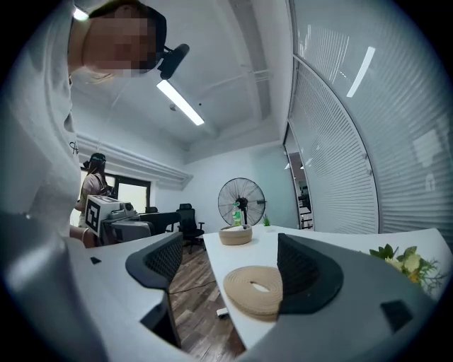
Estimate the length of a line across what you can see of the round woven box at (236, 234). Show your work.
True size ~ 19.9 cm
Opposite edges: (219, 236), (252, 234)
Apparent size = sqrt((252 - 219)**2 + (236 - 234)**2) = 33 px
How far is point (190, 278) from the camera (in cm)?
119.1
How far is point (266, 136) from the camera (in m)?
2.763
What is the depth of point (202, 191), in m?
3.162
